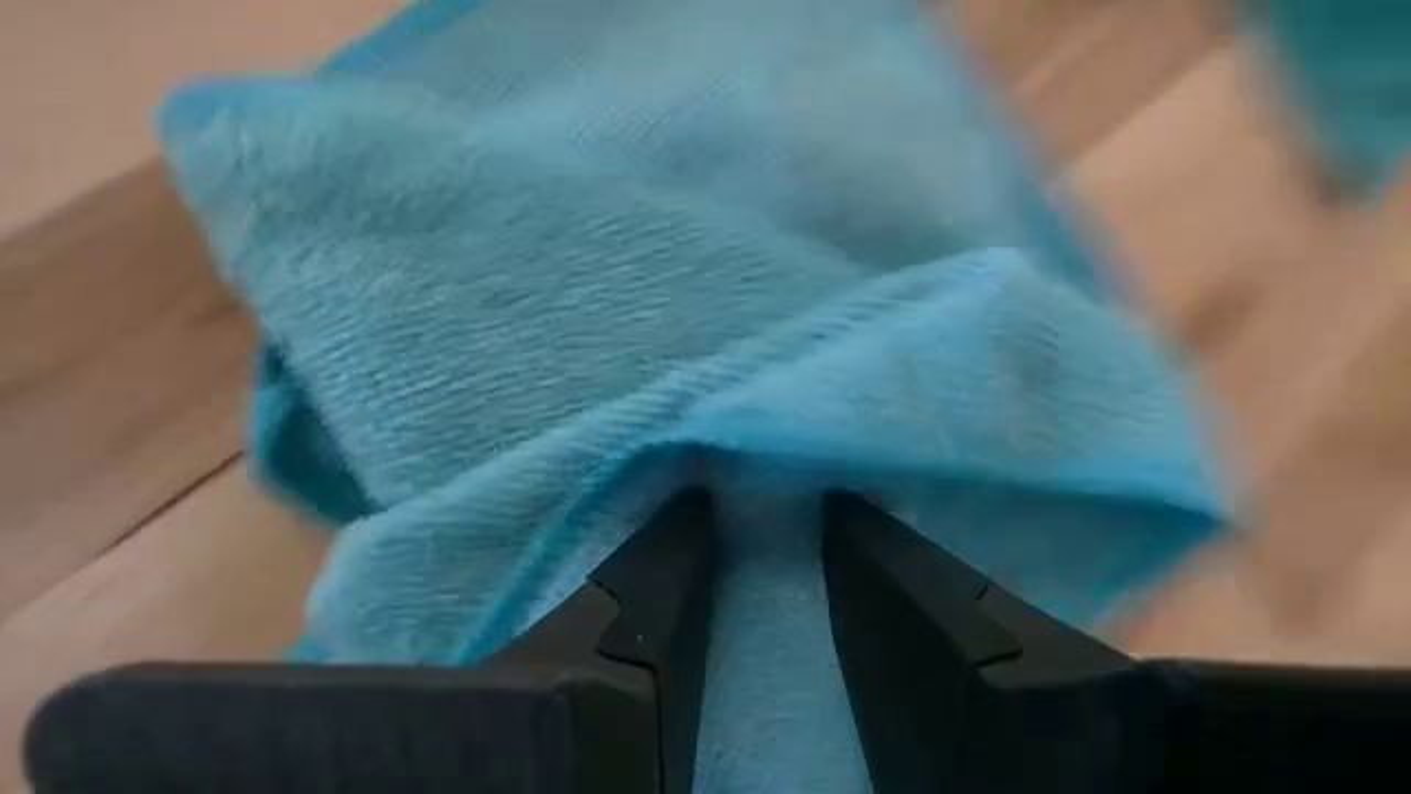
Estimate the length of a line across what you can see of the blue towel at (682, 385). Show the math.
Real size ≈ 14.9 cm
Endpoints: (284, 493), (1106, 272)
Size in the image = √((1106 − 284)² + (493 − 272)²) = 851 px
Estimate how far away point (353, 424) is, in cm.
9.5
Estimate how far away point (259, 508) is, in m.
0.108
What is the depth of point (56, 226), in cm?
10.1
